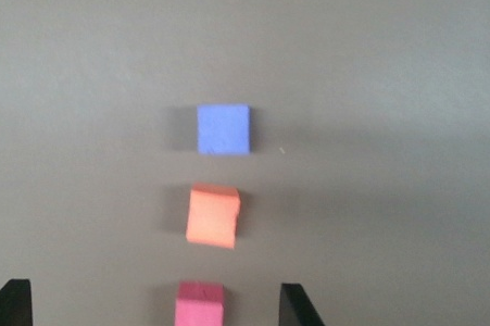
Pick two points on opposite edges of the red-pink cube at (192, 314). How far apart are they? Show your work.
True size: about 6.0 cm
Edges: (175, 314), (221, 316)
Size in pixels = sqrt((221 - 175)^2 + (316 - 314)^2) = 46 px
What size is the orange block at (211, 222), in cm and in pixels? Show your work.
True size: about 7.5 cm
Edges: (209, 244), (217, 186)
Size in pixels = sqrt((217 - 209)^2 + (244 - 186)^2) = 59 px
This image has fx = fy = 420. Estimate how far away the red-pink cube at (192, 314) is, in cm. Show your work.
Depth = focal length * true size / size in pixels = 420 * 6.0 / 46 = 54.8 cm
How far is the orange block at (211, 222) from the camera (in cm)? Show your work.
Depth = focal length * true size / size in pixels = 420 * 7.5 / 59 = 53.4 cm
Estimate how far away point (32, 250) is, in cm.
60.2
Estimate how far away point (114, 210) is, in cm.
58.9
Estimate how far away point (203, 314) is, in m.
0.539
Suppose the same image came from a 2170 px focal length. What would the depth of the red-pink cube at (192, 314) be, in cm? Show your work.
Depth = focal length * true size / size in pixels = 2170 * 6.0 / 46 = 283.0 cm
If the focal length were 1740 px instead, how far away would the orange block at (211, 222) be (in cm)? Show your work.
Depth = focal length * true size / size in pixels = 1740 * 7.5 / 59 = 221.2 cm
